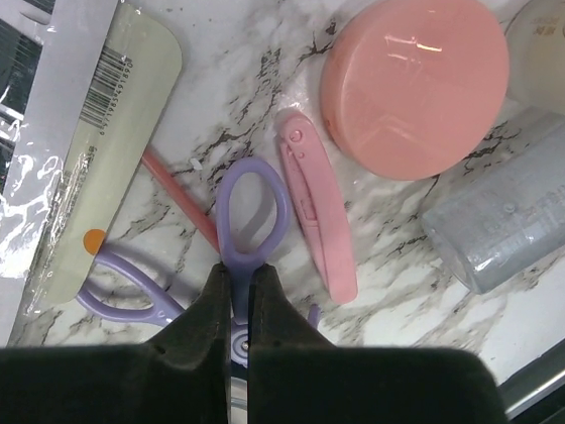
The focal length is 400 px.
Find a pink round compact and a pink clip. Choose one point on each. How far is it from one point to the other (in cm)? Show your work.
Pink round compact: at (415, 80), depth: about 11.3 cm
Pink clip: at (316, 206), depth: about 14.0 cm
Offset in the image plane: about 4.3 cm
Depth offset = 14.0 - 11.3 = 2.7 cm
Straight-line distance = sqrt(offset in the image plane^2 + depth offset^2) = sqrt(4.3^2 + 2.7^2) = 5.1 cm
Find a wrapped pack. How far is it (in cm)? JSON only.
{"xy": [51, 130], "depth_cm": 11.8}
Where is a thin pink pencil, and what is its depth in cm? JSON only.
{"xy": [178, 196], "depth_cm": 13.2}
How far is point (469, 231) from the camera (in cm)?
13.1
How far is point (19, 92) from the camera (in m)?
0.111
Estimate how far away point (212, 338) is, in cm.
8.1
